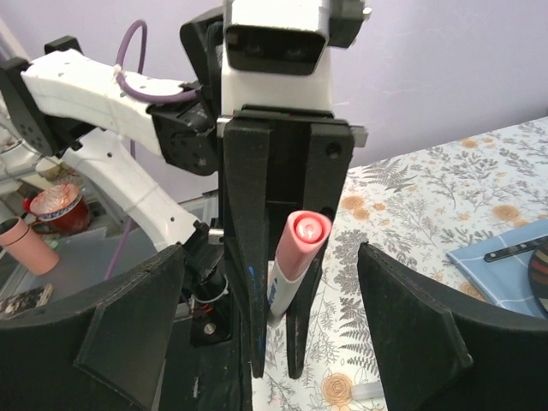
**What's the actual width across the short pink cap at <306, 229>? (Unit: cm)**
1.2 centimetres.

**So how far away from us is the short pink cap at <306, 229> in this picture? (Unit: cm)**
9.4 centimetres.

**What is the distance between the blue napkin at <501, 280> and the short pink cap at <306, 229>, measured point to point? (Unit: cm)**
50.4 centimetres.

**Give the depth of the blue napkin relative to the camera. (Unit: cm)**
47.5 centimetres.

